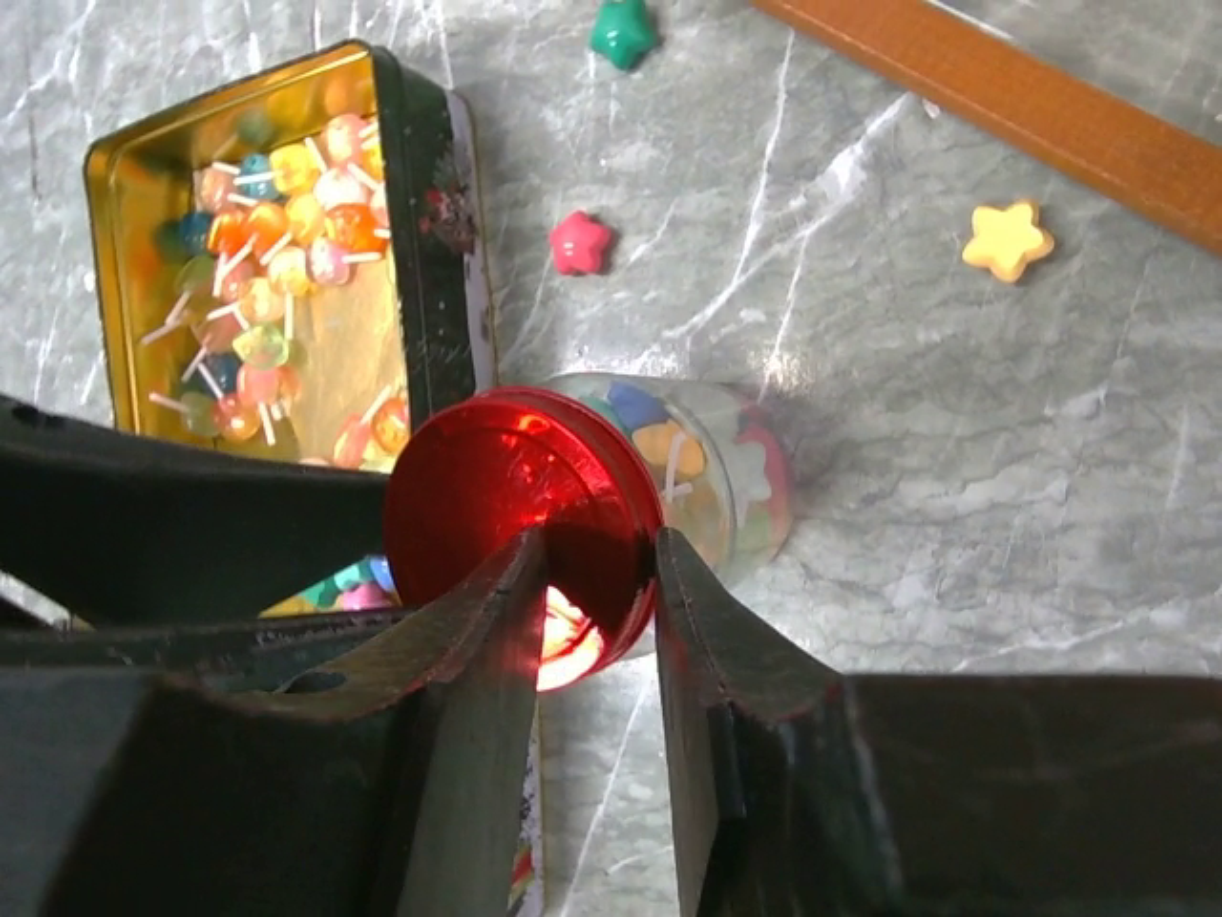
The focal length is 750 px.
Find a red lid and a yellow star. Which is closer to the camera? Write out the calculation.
Red lid: at (510, 459), depth ≈ 15.1 cm
Yellow star: at (1007, 239), depth ≈ 21.6 cm
Depths: 15.1 < 21.6
Answer: red lid
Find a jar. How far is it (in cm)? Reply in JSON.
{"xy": [715, 495], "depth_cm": 19.8}
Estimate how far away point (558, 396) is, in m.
0.157
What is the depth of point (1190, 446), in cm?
21.3
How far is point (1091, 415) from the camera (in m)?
0.222
